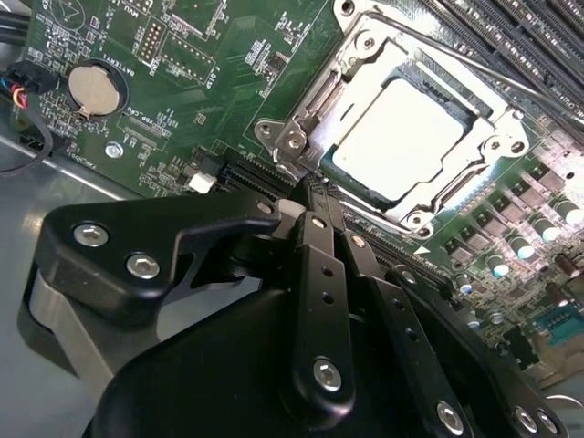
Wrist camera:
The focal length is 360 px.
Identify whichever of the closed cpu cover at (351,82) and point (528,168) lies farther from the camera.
point (528,168)
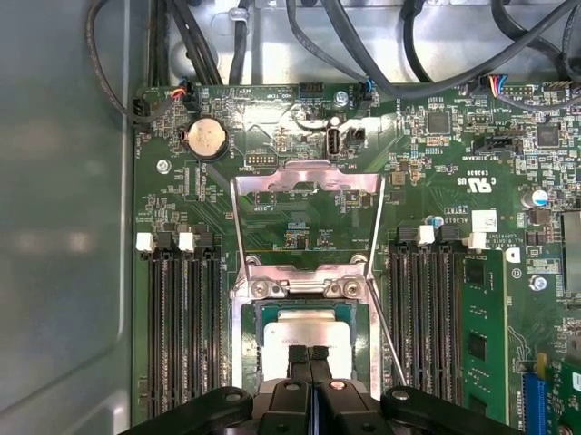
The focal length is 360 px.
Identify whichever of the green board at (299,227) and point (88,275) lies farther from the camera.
the green board at (299,227)
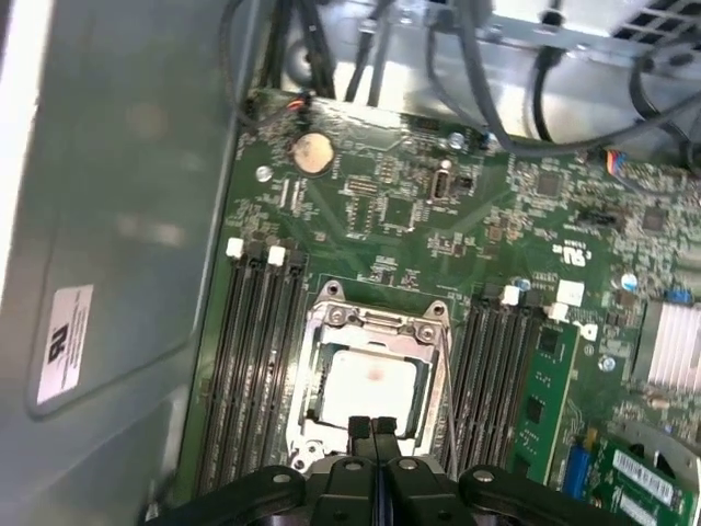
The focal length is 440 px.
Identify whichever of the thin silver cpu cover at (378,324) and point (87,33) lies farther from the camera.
the thin silver cpu cover at (378,324)
